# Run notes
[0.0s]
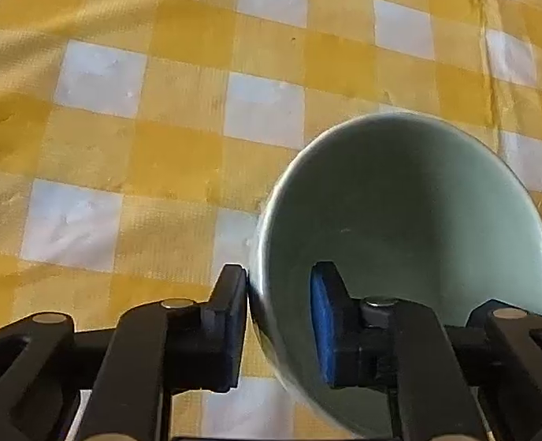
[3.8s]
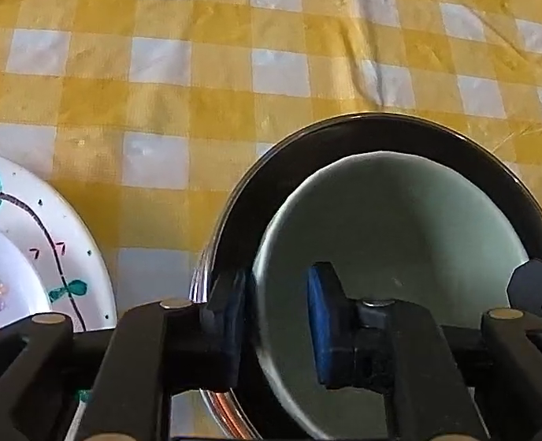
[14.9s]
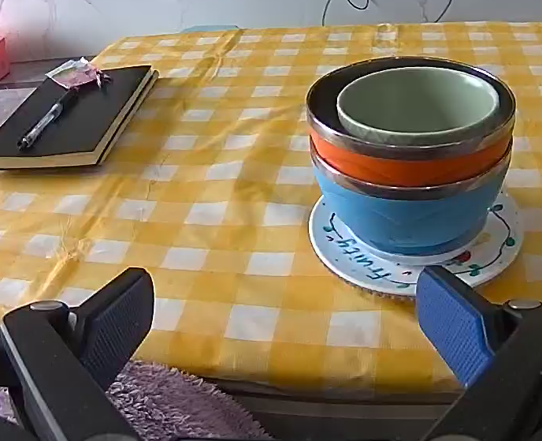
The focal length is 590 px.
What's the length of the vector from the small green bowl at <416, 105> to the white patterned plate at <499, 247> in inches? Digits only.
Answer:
4.3
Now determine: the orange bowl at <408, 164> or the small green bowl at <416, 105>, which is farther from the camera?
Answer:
small green bowl
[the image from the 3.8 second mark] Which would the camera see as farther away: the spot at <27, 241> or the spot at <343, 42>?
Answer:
spot at <343, 42>
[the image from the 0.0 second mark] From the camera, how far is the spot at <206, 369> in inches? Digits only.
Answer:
4.1
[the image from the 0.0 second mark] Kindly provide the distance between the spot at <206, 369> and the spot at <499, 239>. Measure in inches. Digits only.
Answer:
4.4
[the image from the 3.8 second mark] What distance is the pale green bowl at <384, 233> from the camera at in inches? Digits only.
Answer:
7.0
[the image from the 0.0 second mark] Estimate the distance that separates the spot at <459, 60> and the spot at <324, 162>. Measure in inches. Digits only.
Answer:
5.2
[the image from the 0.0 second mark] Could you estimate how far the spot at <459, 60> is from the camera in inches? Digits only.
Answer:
10.1
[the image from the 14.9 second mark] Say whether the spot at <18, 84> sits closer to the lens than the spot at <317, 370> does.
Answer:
no
